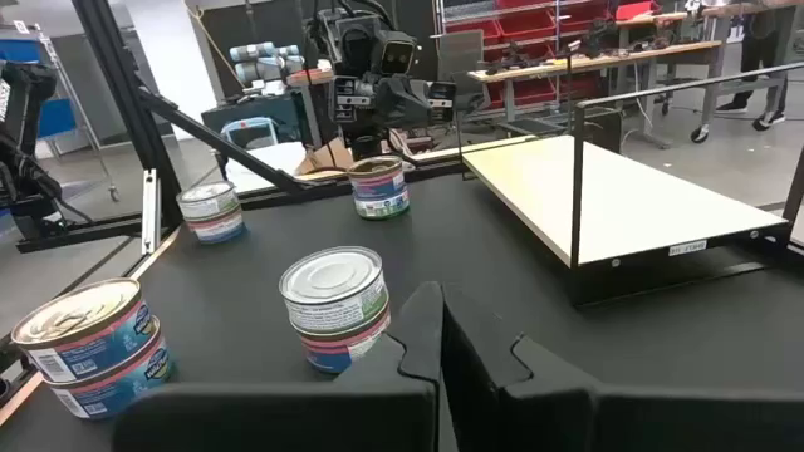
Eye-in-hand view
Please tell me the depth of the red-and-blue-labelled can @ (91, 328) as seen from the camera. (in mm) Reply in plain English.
In camera coordinates, the red-and-blue-labelled can @ (91, 328) has a depth of 295 mm.

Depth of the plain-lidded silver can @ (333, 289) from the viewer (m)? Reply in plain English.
The depth of the plain-lidded silver can @ (333, 289) is 0.313 m.

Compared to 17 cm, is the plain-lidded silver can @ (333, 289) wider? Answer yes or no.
no

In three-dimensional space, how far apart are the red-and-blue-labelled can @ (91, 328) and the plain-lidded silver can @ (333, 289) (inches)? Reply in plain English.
The actual distance between the red-and-blue-labelled can @ (91, 328) and the plain-lidded silver can @ (333, 289) is close to 7.0 in.

